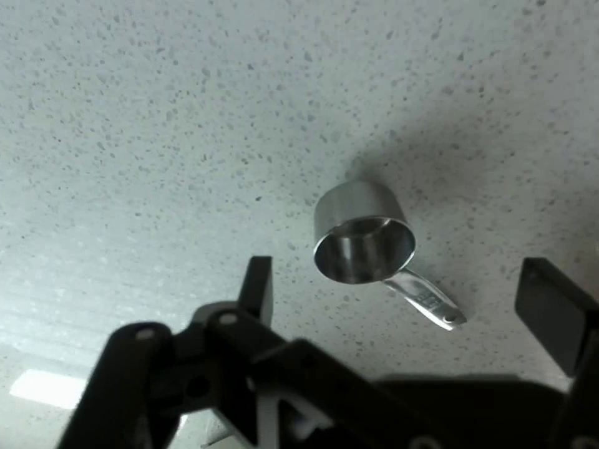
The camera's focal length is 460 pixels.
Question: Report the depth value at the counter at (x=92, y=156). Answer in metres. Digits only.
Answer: 0.286

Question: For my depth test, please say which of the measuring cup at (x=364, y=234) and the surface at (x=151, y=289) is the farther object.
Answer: surface at (x=151, y=289)

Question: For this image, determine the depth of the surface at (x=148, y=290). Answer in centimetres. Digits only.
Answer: 32.3

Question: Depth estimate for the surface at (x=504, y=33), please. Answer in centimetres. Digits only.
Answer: 21.4

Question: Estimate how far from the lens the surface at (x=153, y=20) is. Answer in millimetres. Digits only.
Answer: 243

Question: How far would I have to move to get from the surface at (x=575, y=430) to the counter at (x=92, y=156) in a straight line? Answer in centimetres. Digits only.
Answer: 28.4

